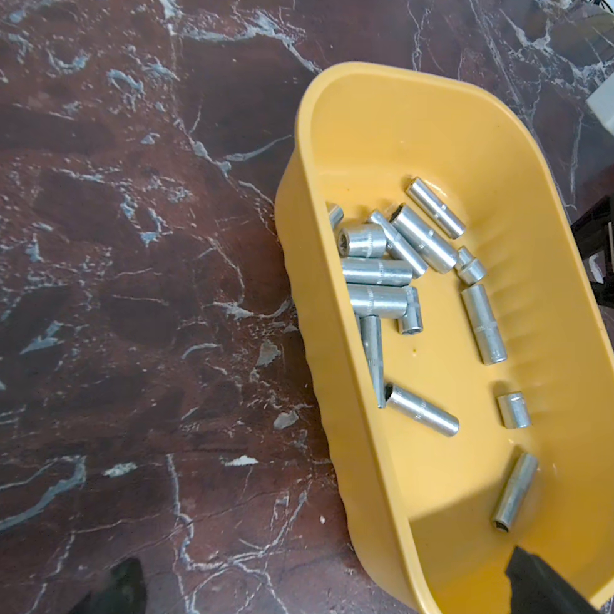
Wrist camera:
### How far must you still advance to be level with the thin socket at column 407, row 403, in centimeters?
About 12.2 cm, forward only.

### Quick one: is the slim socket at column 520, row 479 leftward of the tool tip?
no

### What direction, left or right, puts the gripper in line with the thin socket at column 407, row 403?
Right, that's it.

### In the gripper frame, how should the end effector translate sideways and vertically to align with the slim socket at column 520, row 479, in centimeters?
You'd move 11.4 cm right and 9.7 cm down.

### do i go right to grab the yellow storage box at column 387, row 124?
yes

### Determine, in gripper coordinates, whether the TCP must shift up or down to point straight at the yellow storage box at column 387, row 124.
It's up.

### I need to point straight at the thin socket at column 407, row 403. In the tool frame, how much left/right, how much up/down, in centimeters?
Shift 4.2 cm right and 4.4 cm down.

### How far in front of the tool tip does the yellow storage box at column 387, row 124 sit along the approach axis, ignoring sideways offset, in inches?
That'd be 7.6 in.

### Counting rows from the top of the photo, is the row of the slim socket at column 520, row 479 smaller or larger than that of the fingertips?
The row number is smaller for the slim socket at column 520, row 479.

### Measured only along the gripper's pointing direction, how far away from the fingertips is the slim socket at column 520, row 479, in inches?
About 4.9 in along the axis.

